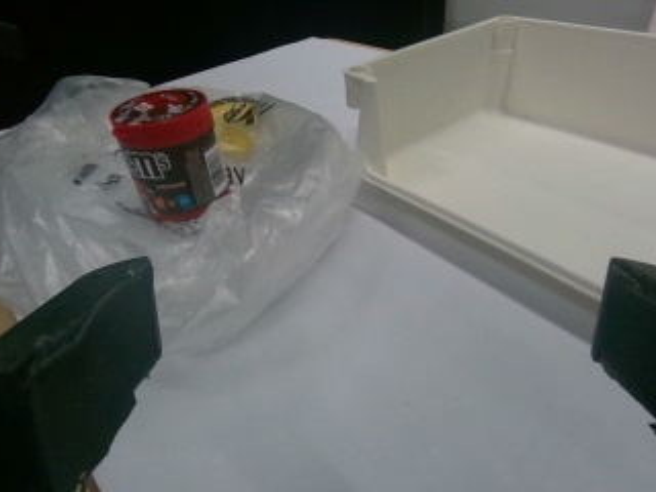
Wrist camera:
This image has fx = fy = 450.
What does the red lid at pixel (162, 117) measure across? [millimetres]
roughly 61 millimetres

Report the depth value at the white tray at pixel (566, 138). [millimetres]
roughly 369 millimetres

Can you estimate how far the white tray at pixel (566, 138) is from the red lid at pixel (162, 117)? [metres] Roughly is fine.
roughly 0.31 metres

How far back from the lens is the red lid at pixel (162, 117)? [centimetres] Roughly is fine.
roughly 28 centimetres

